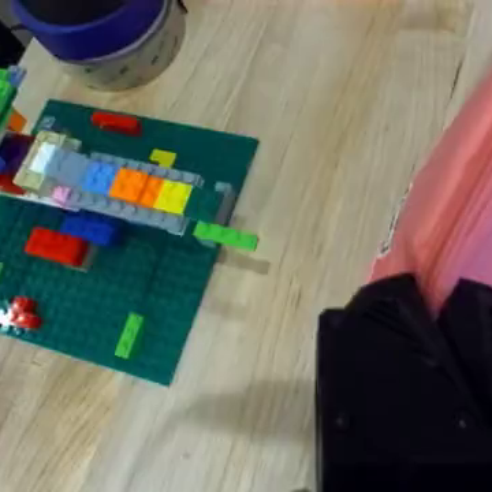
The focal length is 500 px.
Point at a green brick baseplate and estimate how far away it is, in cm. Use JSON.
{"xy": [212, 233], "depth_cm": 24.2}
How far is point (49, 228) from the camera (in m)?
0.312
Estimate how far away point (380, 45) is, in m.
0.335
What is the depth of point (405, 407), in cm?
11.9
